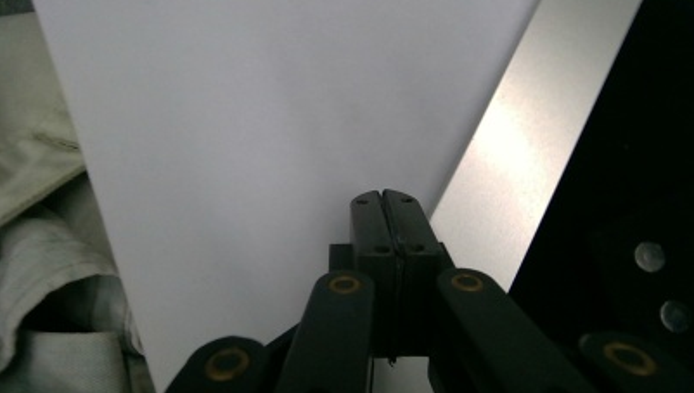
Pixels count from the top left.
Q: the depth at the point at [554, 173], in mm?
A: Approximately 118 millimetres.
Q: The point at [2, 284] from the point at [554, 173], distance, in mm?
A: Close to 197 millimetres.
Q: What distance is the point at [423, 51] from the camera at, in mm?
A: It's roughly 124 millimetres from the lens.
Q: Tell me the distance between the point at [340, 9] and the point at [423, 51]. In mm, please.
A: Roughly 31 millimetres.
